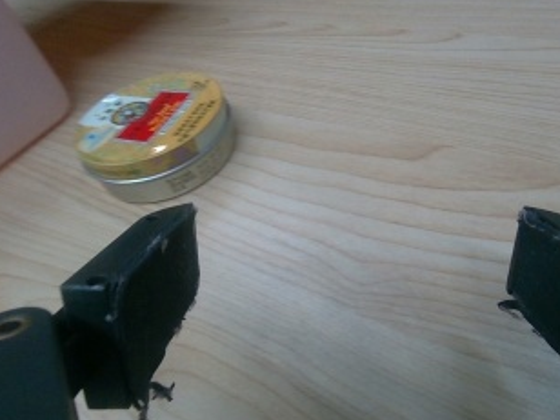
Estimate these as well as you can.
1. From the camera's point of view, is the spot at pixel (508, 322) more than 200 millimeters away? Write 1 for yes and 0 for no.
0
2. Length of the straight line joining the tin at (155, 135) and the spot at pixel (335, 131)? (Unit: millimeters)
81 millimeters.
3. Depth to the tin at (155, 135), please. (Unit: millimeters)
173 millimeters.
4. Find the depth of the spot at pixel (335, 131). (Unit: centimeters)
18.7 centimeters.
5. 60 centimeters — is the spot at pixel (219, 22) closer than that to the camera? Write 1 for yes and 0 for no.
1
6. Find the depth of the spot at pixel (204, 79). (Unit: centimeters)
19.5 centimeters.
